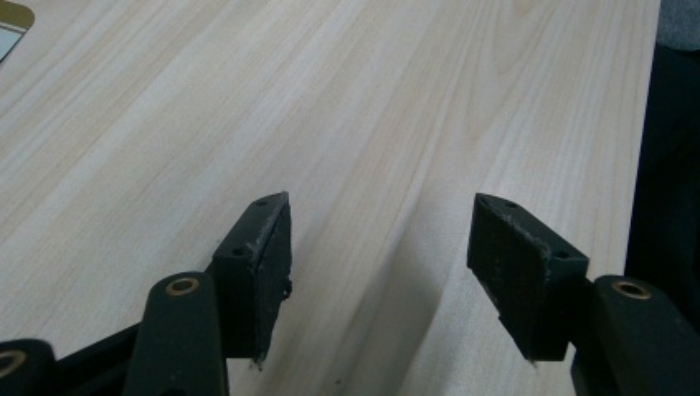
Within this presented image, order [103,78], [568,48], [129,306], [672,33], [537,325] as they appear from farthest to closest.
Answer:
[672,33] → [568,48] → [103,78] → [129,306] → [537,325]

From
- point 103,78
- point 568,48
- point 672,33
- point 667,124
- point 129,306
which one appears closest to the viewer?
point 129,306

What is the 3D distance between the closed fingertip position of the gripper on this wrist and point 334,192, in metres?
0.024

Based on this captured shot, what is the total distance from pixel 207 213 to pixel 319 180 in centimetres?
4.0

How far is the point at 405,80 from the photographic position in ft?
0.497

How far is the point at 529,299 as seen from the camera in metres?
0.074

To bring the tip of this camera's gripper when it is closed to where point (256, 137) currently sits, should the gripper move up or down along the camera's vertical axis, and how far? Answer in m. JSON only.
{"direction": "up", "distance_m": 0.030}

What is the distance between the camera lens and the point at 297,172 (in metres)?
0.130

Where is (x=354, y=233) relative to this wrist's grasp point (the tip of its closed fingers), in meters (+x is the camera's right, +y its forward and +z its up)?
(-0.008, 0.011, -0.005)

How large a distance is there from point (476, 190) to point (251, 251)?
0.317 ft

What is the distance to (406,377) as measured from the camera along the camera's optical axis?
0.110m

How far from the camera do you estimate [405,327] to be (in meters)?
0.115

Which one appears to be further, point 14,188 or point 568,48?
point 568,48

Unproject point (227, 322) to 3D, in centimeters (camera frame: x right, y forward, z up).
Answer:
(-2.4, 6.9, -2.4)

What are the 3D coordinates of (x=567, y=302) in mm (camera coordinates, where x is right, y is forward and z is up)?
(43, 70, -21)

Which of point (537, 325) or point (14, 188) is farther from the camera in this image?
point (14, 188)

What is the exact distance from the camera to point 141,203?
118mm

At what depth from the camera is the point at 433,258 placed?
0.410ft

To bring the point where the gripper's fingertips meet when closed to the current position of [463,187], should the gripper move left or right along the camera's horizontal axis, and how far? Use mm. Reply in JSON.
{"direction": "right", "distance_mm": 33}

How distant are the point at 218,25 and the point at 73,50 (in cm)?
5.5

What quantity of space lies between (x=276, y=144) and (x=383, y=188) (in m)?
0.043

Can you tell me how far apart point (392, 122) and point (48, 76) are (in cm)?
12.8

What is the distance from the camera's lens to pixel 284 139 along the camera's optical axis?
0.134 metres

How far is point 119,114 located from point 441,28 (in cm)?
13.9

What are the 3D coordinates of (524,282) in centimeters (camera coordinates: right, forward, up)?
(3.7, 7.6, -1.8)

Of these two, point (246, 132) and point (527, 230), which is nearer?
point (527, 230)

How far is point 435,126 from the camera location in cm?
14.5
